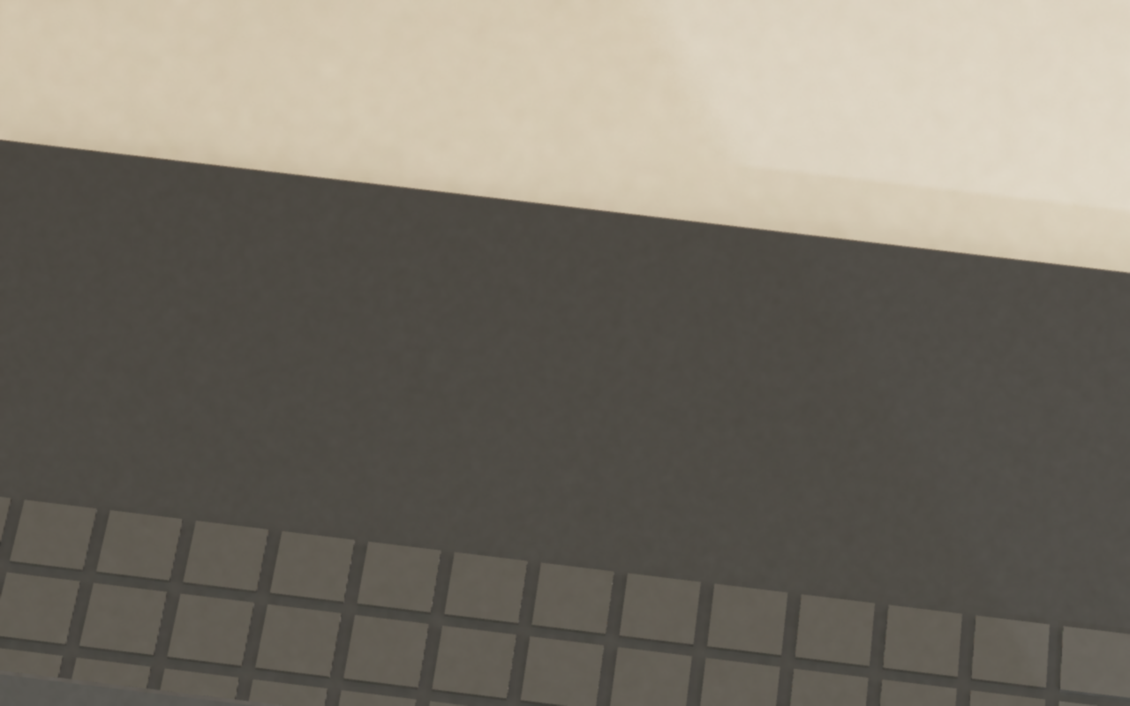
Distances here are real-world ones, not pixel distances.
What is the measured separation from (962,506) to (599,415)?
3.28 inches

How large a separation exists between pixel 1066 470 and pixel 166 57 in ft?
0.80

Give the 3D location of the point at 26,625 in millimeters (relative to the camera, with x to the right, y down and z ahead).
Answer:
(-115, 58, 834)

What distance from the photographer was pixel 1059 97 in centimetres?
94.7

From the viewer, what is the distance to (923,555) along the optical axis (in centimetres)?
85.3

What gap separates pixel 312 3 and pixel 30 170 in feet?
0.30

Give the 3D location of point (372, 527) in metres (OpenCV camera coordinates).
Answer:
(-0.042, 0.038, 0.853)

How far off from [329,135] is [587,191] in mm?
64

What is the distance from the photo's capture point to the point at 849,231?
0.92m

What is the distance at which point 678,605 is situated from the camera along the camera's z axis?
842mm

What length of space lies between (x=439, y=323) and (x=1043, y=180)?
15.4cm

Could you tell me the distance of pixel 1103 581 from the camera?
0.85 m

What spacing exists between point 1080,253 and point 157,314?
0.713 ft

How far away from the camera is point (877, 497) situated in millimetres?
862

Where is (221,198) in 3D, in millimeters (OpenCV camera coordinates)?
(-80, -36, 904)

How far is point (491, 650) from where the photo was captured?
0.83 m

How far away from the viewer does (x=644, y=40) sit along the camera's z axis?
953mm

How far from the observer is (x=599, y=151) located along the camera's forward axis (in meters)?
0.93
